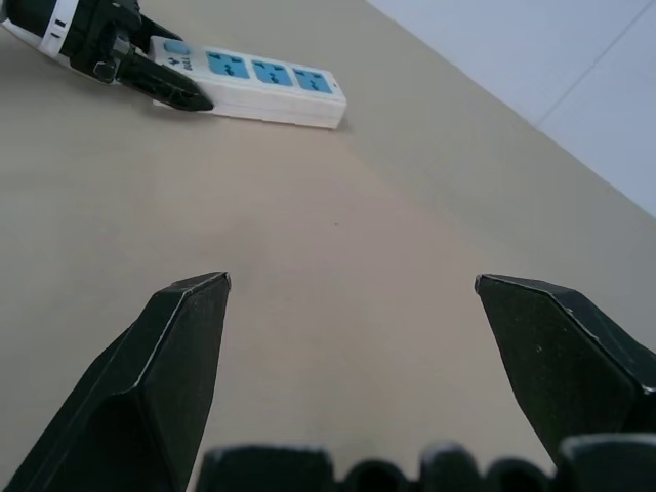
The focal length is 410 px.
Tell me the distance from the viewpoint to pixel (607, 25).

55.3 cm

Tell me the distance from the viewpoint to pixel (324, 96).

38.9 cm

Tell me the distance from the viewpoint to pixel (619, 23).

54.5 cm

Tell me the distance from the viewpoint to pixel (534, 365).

7.8 cm

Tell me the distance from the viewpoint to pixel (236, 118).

38.0 cm

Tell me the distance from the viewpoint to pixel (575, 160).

68.2 cm

